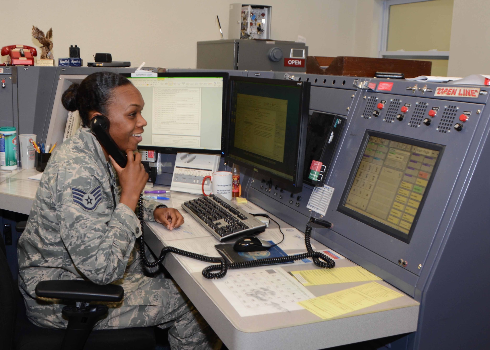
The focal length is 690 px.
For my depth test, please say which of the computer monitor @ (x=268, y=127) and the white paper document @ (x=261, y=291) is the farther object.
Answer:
the computer monitor
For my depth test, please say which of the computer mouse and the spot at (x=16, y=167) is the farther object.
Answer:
the spot at (x=16, y=167)
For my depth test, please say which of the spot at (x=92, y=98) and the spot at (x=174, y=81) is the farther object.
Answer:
the spot at (x=174, y=81)
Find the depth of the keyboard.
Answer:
2.15 meters
